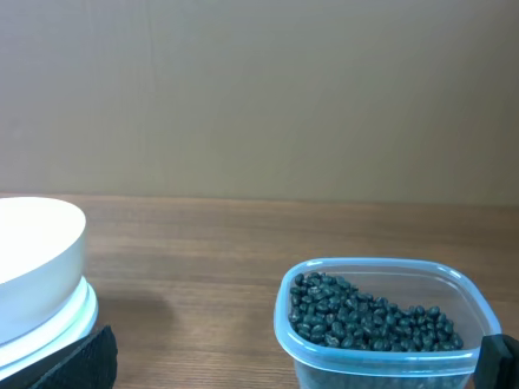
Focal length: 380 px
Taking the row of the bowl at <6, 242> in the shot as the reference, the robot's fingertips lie below it.
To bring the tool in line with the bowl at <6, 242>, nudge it left.
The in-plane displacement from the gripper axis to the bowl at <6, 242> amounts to 28.7 cm left and 10.7 cm down.
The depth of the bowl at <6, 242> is 36.4 cm.
